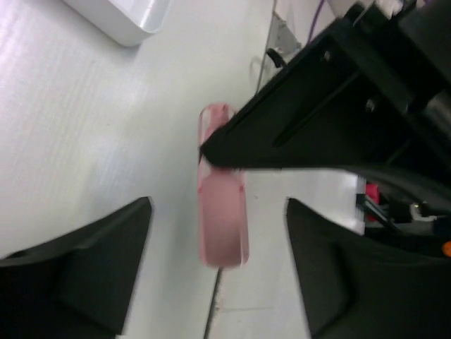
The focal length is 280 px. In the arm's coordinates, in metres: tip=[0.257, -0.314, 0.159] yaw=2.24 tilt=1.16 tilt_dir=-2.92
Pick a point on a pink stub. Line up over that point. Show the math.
Pink stub: pixel (222, 225)
Spot straight below the gripper: (103, 202)
Offset right in the picture ≈ -0.011 m, after correcting for the viewing angle (in raw pixels, the point is right of the landing spot)
Offset up in the picture ≈ -0.009 m
Picture right, in the arm's axes = (cos(yaw), sin(yaw)) = (cos(2.24), sin(2.24)) = (-0.620, 0.784)
Picture up, in the arm's axes = (-sin(yaw), cos(yaw)) = (-0.784, -0.620)
Move = offset right * picture right + offset up * picture up = -0.011 * (-0.620, 0.784) + (-0.009) * (-0.784, -0.620) = (0.014, -0.003) m
New position = tip + move = (0.257, -0.314) + (0.014, -0.003) = (0.271, -0.317) m
Distance to move = sqrt(0.014^2 + (-0.003)^2) = 0.014 m
Lined up before moving (within 0.02 m)? 0.014 < 0.02, so yes
